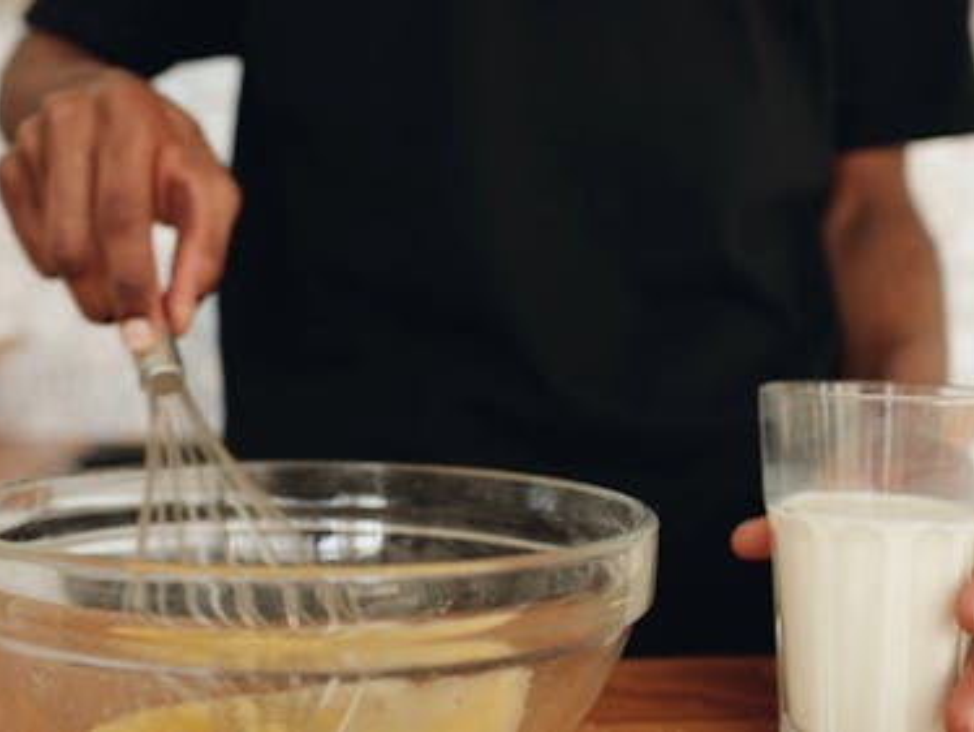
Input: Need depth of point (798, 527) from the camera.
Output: Measured from the camera, point (798, 527) is 81.7 centimetres away.
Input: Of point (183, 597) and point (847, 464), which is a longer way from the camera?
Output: Comparing point (183, 597) with point (847, 464), the object at greater depth is point (847, 464).
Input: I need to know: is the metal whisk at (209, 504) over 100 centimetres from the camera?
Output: no
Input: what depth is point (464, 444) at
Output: Point (464, 444) appears at a camera distance of 113.6 centimetres.
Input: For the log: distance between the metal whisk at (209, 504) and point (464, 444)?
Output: As the crow flies, the metal whisk at (209, 504) to point (464, 444) is 29.7 centimetres.
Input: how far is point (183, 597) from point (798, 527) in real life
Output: The Euclidean distance from point (798, 527) to point (183, 597) measures 25.3 centimetres.
